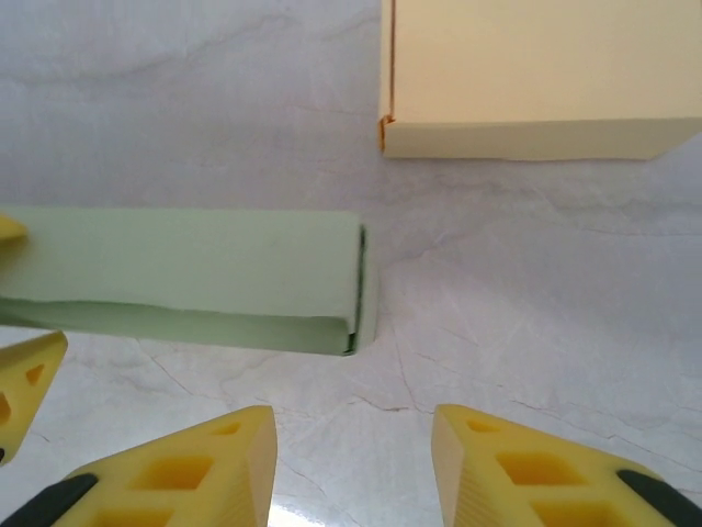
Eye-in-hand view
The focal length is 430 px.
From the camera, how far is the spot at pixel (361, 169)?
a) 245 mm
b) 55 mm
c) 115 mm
a)
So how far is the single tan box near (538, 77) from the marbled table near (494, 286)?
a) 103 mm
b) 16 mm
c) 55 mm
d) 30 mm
a)
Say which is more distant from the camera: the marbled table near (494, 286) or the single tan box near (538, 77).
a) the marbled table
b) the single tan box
a)
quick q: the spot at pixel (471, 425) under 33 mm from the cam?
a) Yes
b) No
b)
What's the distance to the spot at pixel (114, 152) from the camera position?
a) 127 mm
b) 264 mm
b)
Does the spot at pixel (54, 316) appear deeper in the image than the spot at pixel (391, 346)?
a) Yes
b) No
b)
